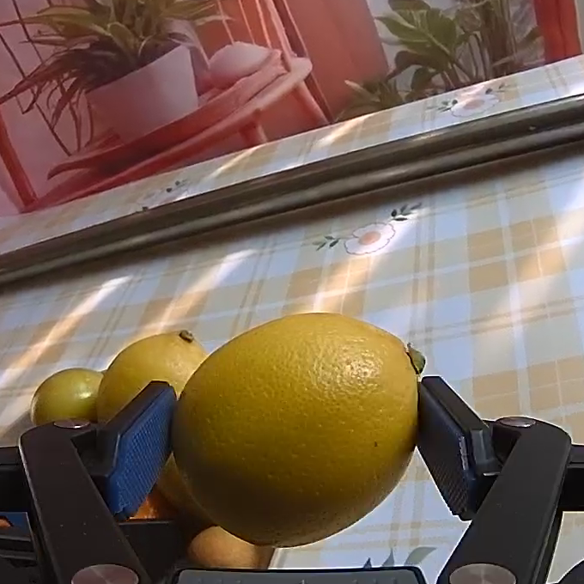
- To make the large yellow fruit located at x=293, y=430 as far from the camera as the long metal pole located at x=484, y=143, which way would the large yellow fruit located at x=293, y=430 need to move, away from the camera or toward the camera?
= away from the camera
- Moving from the large yellow fruit located at x=293, y=430 to the long metal pole located at x=484, y=143, does the horizontal pixel coordinate increase?
= yes
- Which half of the photo should I crop off to keep the long metal pole located at x=484, y=143, right or left?
= left
- In a top-to-bottom list of what's in the photo, would the long metal pole located at x=484, y=143 be placed ahead of the large yellow fruit located at x=293, y=430?
= yes
- A robot must accept the correct claim about distance to the camera. Which does it accept: the long metal pole located at x=484, y=143 is nearer or the large yellow fruit located at x=293, y=430 is nearer?
= the large yellow fruit is nearer
